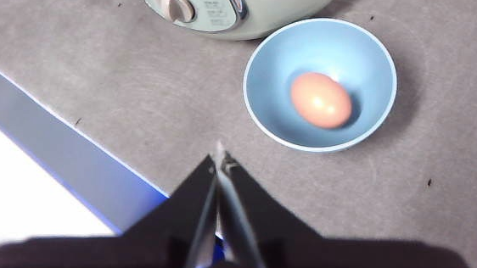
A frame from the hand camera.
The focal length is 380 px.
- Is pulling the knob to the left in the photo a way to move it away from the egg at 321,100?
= yes
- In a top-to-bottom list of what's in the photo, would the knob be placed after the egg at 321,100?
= no
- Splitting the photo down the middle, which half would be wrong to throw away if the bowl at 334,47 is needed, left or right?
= right
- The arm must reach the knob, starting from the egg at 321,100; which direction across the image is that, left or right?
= left
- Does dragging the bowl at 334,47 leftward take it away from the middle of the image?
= no
